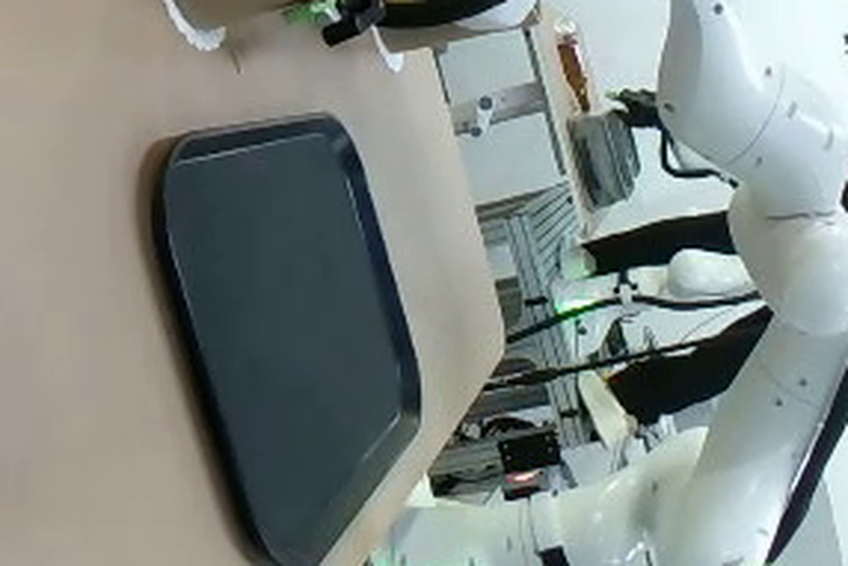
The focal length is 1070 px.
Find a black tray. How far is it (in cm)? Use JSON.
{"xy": [271, 247], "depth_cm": 69.3}
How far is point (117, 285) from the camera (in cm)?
50.8
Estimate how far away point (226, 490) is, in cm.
56.5
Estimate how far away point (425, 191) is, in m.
1.122
